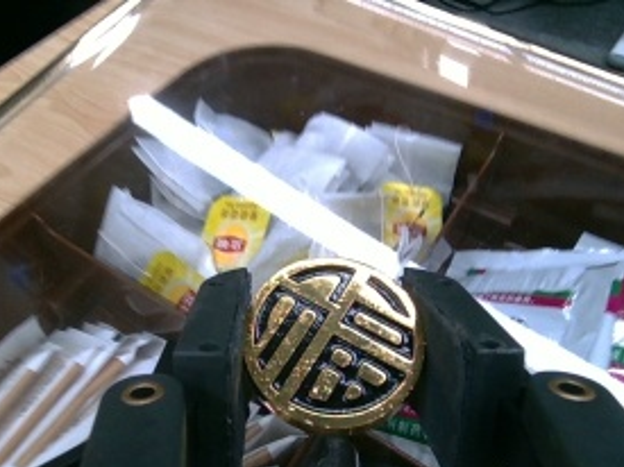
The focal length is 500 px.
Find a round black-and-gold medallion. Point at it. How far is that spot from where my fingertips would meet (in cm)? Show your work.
Where the fingertips would meet: at (321, 300), depth: about 11.2 cm
Round black-and-gold medallion: at (334, 343), depth: about 8.8 cm
Forward = object depth - fingertip depth = 8.8 - 11.2 = -2.4 cm
Right of the fingertips: about 0.0 cm
Down from the fingertips: about 0.6 cm
Distance = sqrt(forward^2 + right^2 + down^2) = sqrt((-2.4)^2 + 0.0^2 + 0.6^2) = 2.5 cm
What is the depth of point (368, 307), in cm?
9.0
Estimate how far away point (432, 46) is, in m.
0.32
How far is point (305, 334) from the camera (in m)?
0.09
